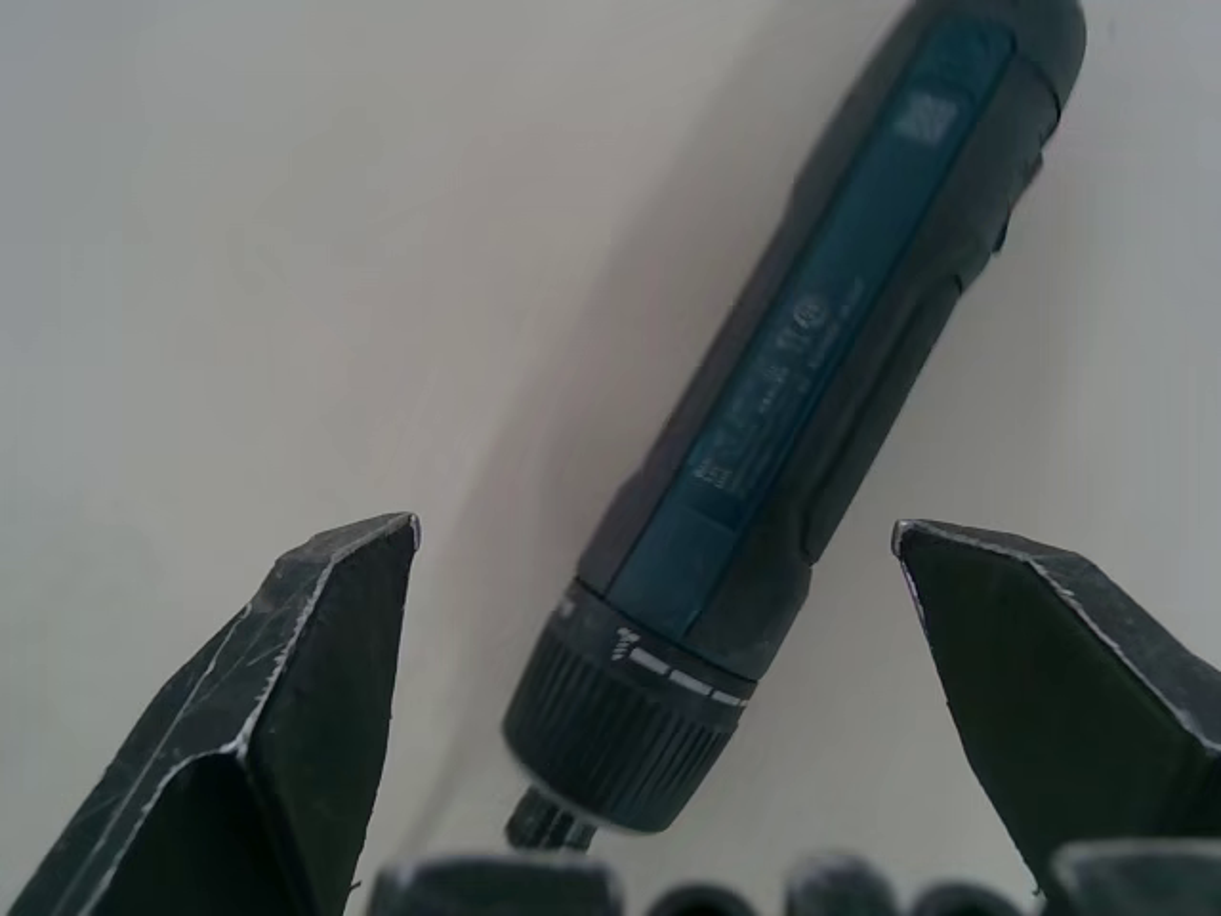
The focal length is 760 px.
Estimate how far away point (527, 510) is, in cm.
15.4
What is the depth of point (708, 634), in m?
0.114
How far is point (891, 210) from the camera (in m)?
0.123
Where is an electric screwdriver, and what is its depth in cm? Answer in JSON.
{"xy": [662, 634], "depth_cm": 11.2}
